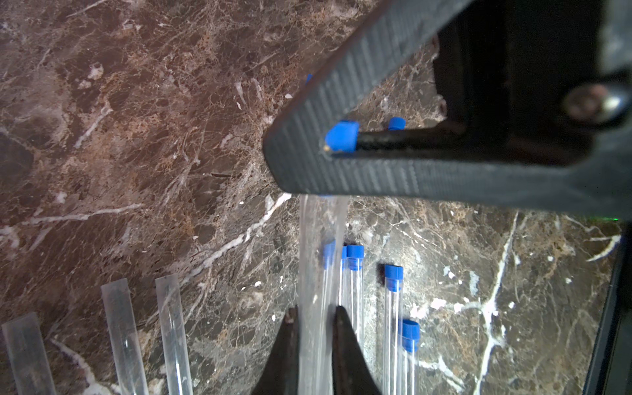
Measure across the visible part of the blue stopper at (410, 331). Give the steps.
Physical size ≈ 2.6 cm
Endpoints: (410, 320), (410, 352)
Size in pixels = 352 − 320 = 32 px
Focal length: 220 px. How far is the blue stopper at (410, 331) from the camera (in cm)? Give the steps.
Depth = focal length × physical size ÷ size in pixels = 220 × 2.6 ÷ 32 = 17.9 cm
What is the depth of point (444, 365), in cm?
19.4
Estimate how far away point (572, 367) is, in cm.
20.9
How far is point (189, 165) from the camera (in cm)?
19.4
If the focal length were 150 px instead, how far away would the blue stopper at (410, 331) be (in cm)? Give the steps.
Depth = focal length × physical size ÷ size in pixels = 150 × 2.6 ÷ 32 = 12.2 cm
